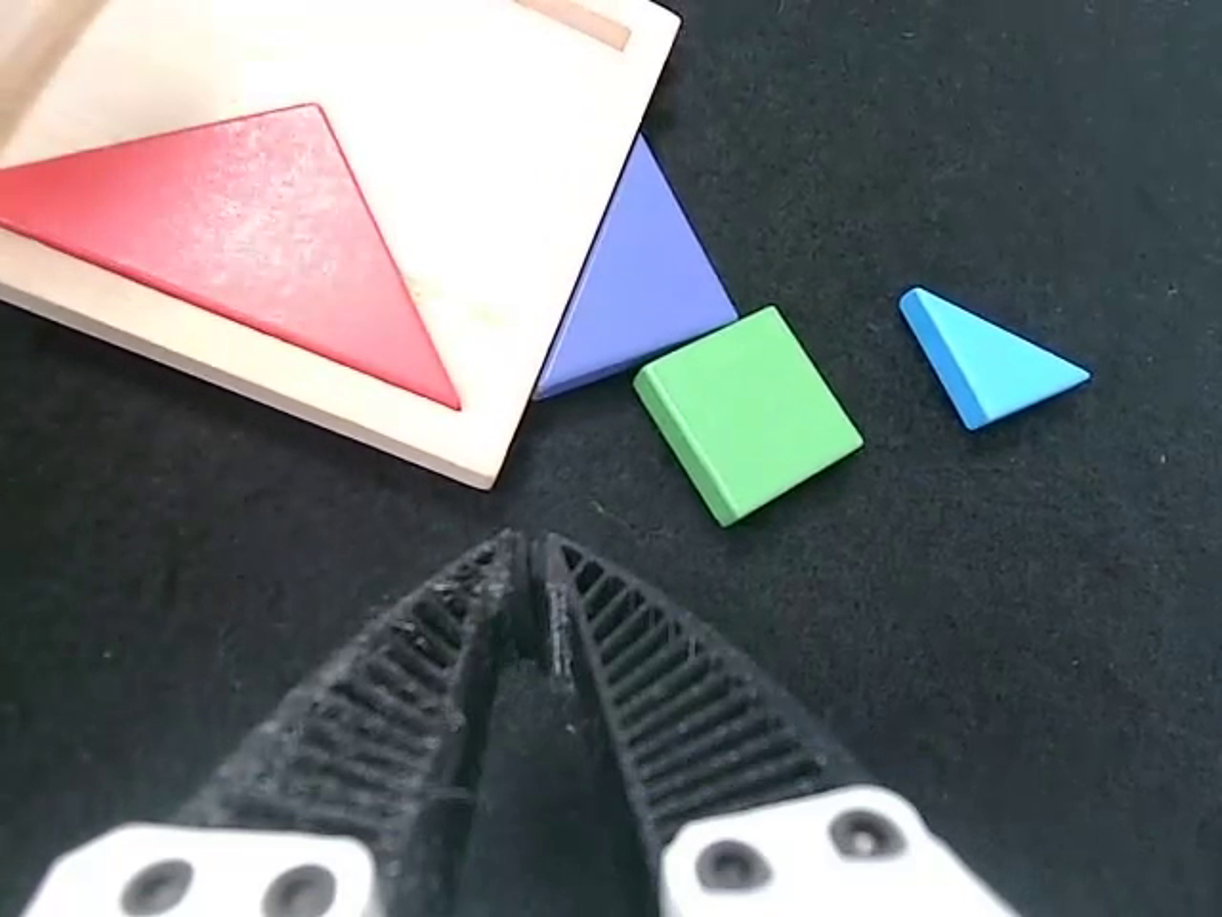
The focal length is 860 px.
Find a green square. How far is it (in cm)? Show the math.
Pixel: (739, 402)
Endpoints: (701, 338), (792, 486)
Apparent size = sqrt((792 - 701)^2 + (486 - 338)^2) = 174 px
True size: about 3.5 cm
Depth = focal length * true size / apparent size = 860 * 3.5 / 174 = 17.3 cm
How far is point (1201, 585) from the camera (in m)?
0.20
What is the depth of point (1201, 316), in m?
0.23
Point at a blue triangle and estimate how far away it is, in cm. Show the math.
Pixel: (995, 373)
Endpoints: (958, 412), (999, 330)
Apparent size = sqrt((999 - 958)^2 + (412 - 330)^2) = 92 px
True size: about 2.2 cm
Depth = focal length * true size / apparent size = 860 * 2.2 / 92 = 20.6 cm
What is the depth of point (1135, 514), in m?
0.20
